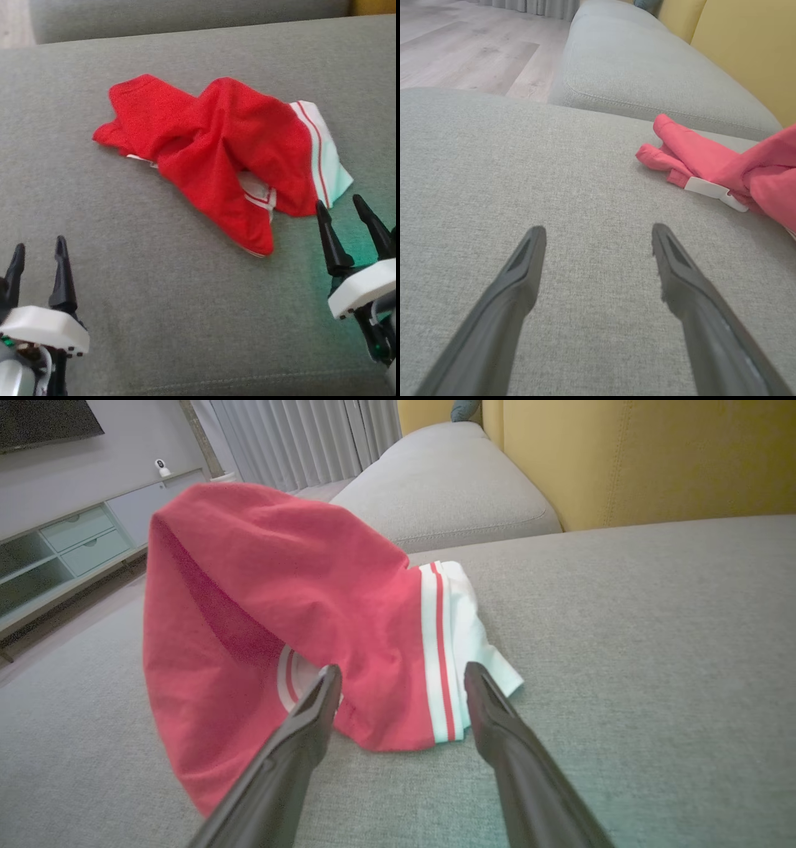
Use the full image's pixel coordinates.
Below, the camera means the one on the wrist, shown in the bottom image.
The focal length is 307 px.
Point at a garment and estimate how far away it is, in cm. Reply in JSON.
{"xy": [279, 606], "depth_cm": 16.5}
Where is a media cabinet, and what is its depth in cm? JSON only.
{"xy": [69, 555], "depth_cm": 166.4}
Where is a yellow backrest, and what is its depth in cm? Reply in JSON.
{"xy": [654, 455], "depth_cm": 37.2}
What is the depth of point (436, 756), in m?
0.15
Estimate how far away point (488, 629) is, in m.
0.21
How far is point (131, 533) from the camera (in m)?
2.01
